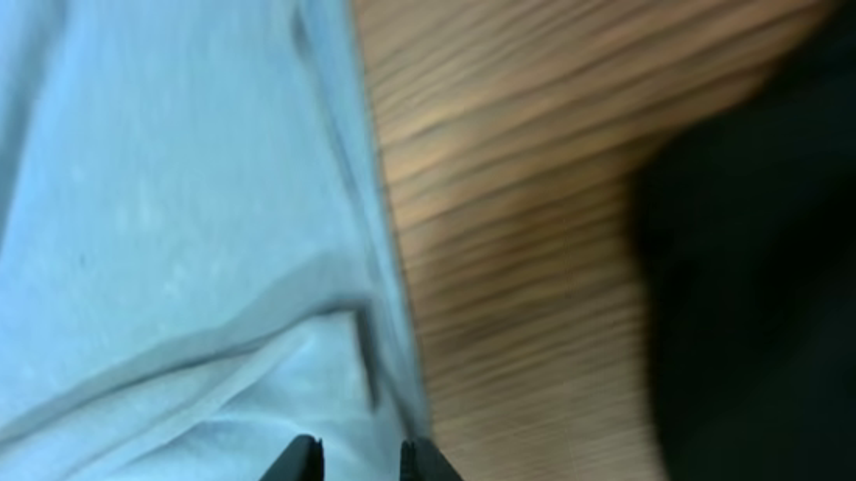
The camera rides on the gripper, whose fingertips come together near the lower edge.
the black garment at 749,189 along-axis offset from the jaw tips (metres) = 0.06
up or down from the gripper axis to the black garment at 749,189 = up
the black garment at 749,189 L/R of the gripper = right
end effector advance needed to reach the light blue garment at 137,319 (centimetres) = 11
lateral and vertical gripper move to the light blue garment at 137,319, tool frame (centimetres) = 9 to the left, then 3 down
